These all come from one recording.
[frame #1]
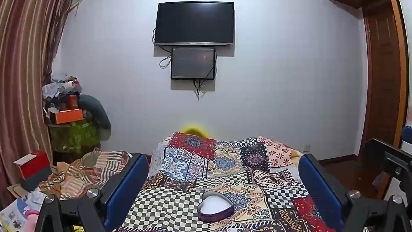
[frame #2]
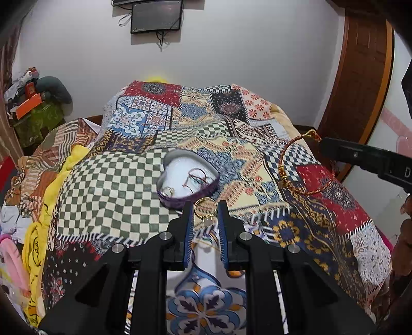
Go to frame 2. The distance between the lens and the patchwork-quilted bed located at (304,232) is 0.17 m.
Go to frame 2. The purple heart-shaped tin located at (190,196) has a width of 0.09 m.
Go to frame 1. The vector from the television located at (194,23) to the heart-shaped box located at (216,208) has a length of 1.48 m.
